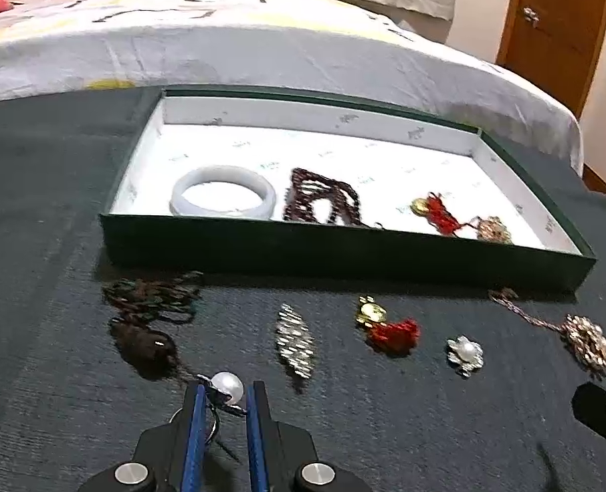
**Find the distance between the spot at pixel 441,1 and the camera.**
172.6 cm

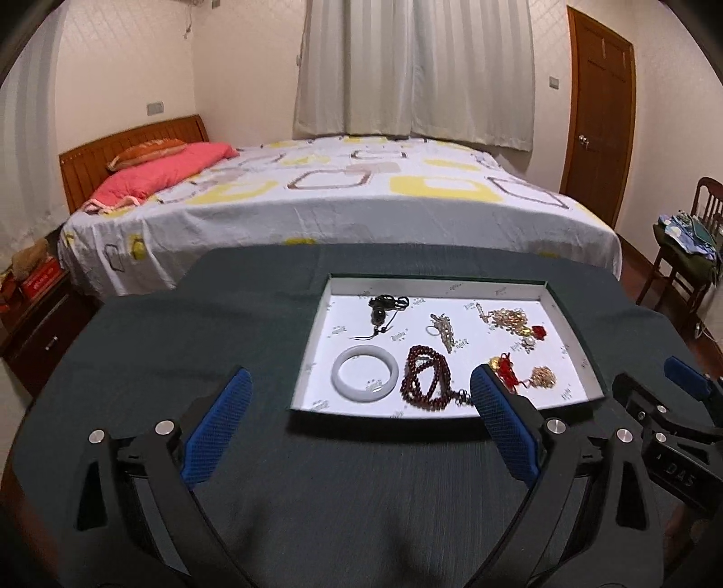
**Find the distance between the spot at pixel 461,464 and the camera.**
19.9 cm

